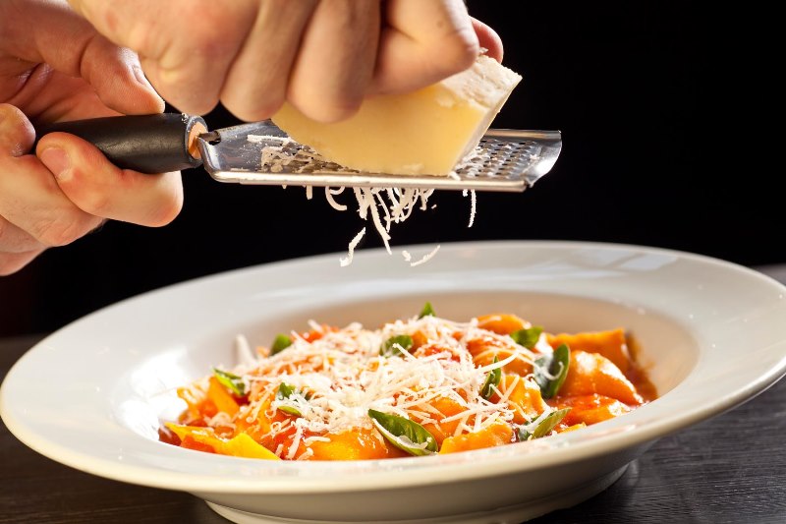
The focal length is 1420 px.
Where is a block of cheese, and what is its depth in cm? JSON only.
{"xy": [412, 124], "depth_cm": 42.3}
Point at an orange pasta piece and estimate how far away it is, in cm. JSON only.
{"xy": [352, 446], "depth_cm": 44.9}
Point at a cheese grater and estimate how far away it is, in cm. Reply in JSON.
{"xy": [301, 160], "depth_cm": 44.8}
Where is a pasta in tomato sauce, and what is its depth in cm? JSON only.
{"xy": [411, 390], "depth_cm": 47.0}
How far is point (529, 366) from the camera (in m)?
0.52
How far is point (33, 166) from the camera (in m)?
0.48
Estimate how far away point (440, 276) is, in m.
0.66
